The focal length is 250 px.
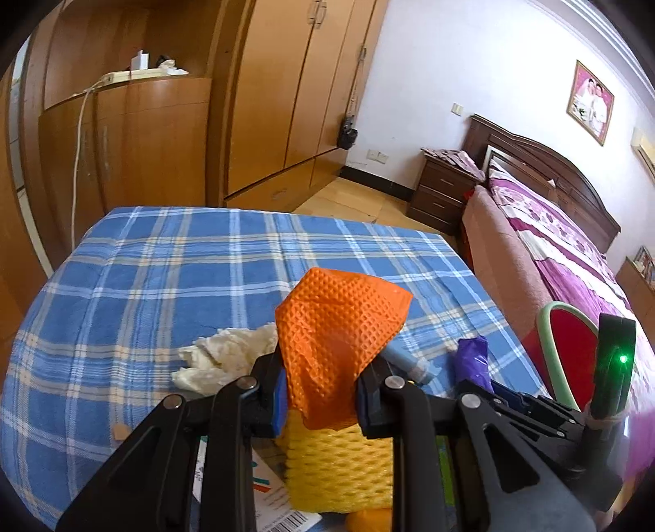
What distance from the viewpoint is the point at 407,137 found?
1796mm

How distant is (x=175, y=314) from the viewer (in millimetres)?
189

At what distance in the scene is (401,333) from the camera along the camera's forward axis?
0.232 m

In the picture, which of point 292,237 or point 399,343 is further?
point 292,237

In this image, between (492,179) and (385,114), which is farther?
(385,114)

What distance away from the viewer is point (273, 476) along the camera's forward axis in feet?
0.337

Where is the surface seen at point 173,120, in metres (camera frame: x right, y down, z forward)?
(-0.403, -0.402, 0.496)

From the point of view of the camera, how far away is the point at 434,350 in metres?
0.222

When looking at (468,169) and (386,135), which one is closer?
(468,169)

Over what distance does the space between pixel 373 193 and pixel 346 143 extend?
55.6 centimetres

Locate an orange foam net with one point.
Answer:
(336, 348)

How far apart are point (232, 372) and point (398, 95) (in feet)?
7.181

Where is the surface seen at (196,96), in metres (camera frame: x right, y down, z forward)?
(-0.354, -0.485, 0.508)

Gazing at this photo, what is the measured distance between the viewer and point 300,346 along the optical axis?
3.63 inches

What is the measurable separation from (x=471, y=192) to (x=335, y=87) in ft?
3.846

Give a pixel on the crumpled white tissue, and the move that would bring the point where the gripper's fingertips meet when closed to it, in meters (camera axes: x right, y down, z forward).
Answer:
(225, 358), offset (-0.058, 0.017, 0.005)

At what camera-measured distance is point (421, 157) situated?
6.066 feet

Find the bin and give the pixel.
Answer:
(567, 356)

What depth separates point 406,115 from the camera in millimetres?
1686

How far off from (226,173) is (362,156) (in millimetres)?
1612
